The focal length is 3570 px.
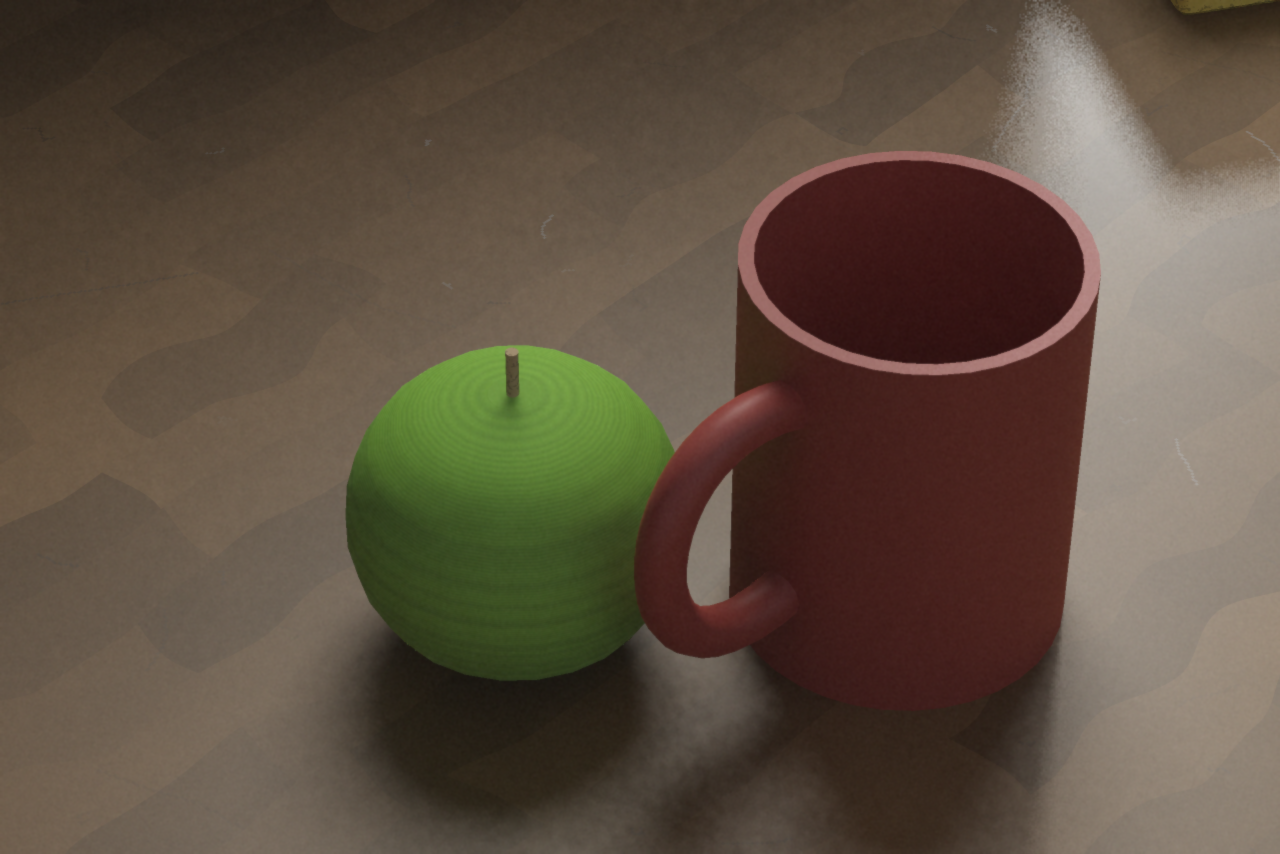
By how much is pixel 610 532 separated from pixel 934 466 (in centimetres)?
6.2

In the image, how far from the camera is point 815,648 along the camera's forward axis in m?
0.693

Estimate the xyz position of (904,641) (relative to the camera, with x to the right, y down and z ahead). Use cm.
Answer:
(5.1, 4.1, 68.5)

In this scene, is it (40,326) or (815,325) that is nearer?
(815,325)

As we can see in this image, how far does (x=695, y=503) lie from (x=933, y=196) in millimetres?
90

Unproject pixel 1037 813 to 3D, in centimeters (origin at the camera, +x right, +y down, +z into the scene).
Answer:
(7.5, 7.3, 67.6)

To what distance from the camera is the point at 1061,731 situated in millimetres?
693

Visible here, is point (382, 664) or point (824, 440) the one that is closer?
point (824, 440)

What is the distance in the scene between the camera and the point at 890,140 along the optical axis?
0.839 meters

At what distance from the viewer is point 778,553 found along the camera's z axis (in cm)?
68.5

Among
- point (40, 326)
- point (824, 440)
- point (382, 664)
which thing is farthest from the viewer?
point (40, 326)

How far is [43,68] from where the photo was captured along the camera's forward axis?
860 mm

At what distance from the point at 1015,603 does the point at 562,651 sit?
0.289 ft

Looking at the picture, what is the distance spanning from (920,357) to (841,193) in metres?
0.047

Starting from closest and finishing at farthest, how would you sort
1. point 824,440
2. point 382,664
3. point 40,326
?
1. point 824,440
2. point 382,664
3. point 40,326

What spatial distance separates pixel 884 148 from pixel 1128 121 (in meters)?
0.059

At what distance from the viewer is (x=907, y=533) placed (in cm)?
66.6

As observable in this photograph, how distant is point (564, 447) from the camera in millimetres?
667

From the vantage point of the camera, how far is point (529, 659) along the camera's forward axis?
2.219 ft

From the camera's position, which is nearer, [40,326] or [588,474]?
[588,474]

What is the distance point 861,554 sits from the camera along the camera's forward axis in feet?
2.204

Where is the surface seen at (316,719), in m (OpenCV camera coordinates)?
(-0.063, 0.057, 0.695)

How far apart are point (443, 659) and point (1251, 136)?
26.6 centimetres
